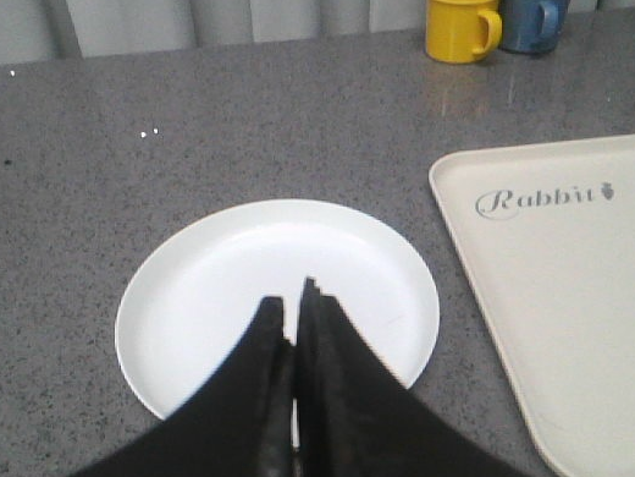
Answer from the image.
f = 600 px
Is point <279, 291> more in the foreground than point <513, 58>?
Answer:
Yes
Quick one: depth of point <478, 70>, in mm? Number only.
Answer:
601
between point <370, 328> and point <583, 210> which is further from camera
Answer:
point <583, 210>
